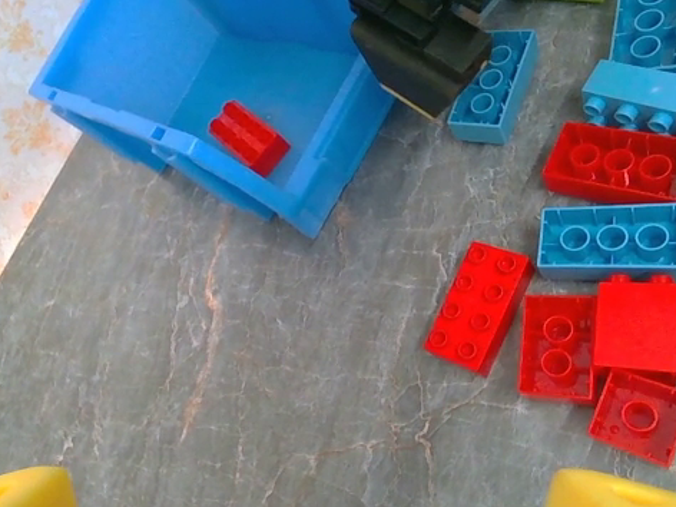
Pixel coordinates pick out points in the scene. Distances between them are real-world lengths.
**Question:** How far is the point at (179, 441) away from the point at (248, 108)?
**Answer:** 26.2 centimetres

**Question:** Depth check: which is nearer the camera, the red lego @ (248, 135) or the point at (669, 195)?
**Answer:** the point at (669, 195)

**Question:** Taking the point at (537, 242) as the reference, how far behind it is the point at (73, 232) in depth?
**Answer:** 20.3 centimetres

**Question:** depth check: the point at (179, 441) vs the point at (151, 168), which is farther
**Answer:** the point at (151, 168)

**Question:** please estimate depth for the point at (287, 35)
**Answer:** 44.8 centimetres

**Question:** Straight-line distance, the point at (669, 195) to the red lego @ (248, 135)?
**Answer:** 26.9 centimetres

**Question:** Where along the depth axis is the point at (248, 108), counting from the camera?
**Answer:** 45.7 centimetres

